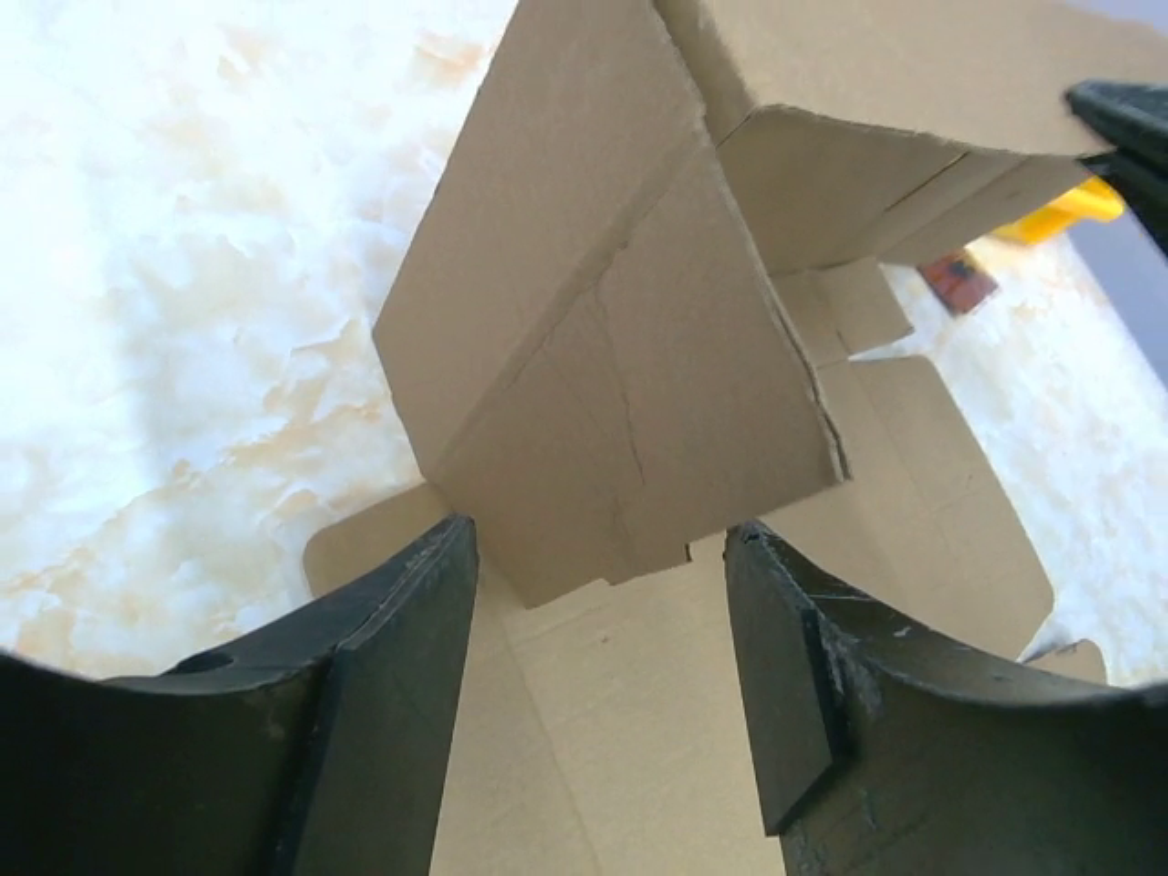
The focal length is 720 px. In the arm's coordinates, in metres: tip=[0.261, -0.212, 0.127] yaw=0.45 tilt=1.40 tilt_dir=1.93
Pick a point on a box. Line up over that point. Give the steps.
Box: pixel (610, 387)
Where the gripper would land: (446, 642)
Error right in the picture ≈ 0.000 m
Error up in the picture ≈ 0.032 m
Picture right, in the arm's axes = (cos(yaw), sin(yaw)) = (cos(0.45), sin(0.45)) = (0.900, 0.435)
Picture up, in the arm's axes = (-sin(yaw), cos(yaw)) = (-0.435, 0.900)
Move = error right * picture right + error up * picture up = 0.000 * (0.900, 0.435) + 0.032 * (-0.435, 0.900) = (-0.014, 0.029) m
New position = tip + move = (0.261, -0.212) + (-0.014, 0.029) = (0.247, -0.183) m
Distance to move = sqrt((-0.014)^2 + 0.029^2) = 0.032 m
Lined up already (within 0.02 m)? 0.032 >= 0.02, so no
